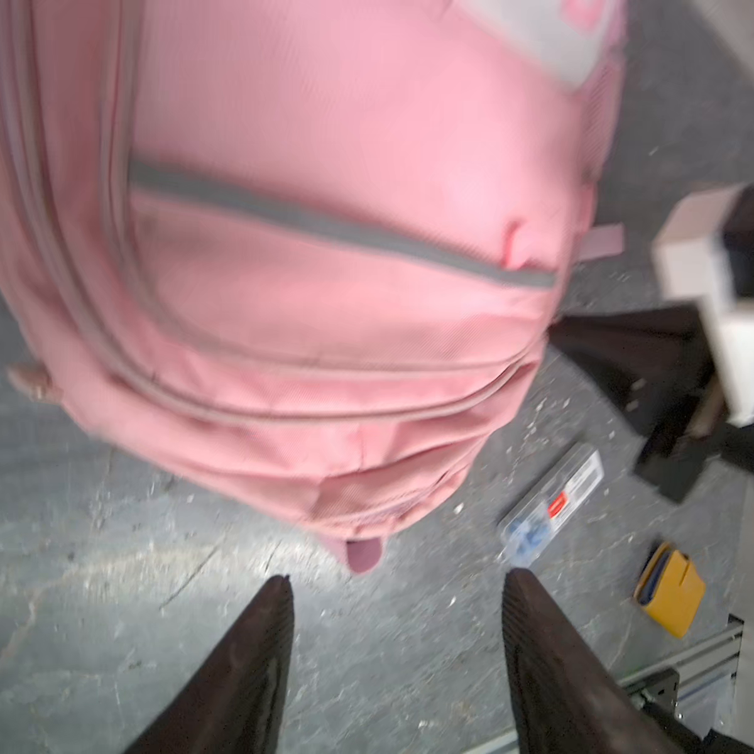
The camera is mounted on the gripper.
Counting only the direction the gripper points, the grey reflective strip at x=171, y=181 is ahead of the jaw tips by 8 centimetres.
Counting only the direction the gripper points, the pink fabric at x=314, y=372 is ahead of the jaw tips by 9 centimetres.
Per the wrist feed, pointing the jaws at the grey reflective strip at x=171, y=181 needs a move up.
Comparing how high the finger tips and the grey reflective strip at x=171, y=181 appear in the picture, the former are lower.
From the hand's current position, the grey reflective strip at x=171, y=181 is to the left.
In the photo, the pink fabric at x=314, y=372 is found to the left of the gripper.
